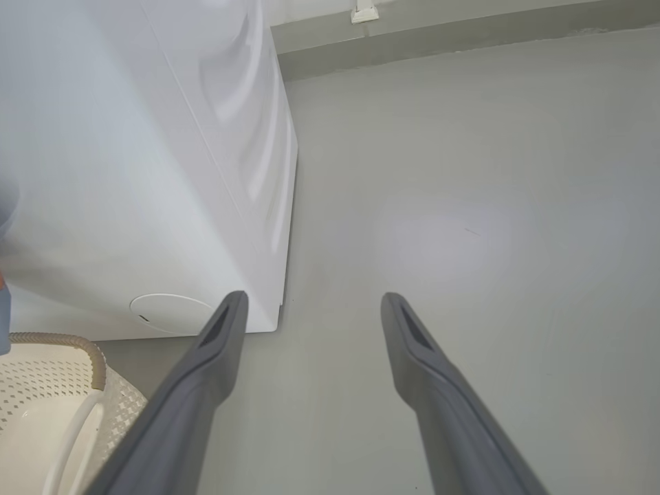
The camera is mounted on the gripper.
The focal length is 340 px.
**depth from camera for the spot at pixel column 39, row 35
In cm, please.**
17.0 centimetres.

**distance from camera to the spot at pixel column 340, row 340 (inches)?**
17.4 inches.

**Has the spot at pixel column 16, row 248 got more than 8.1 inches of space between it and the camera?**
Yes.

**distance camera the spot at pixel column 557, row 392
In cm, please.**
36.8 centimetres.

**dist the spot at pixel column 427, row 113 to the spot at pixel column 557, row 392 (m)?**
0.602 metres.

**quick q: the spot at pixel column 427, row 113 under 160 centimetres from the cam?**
Yes.

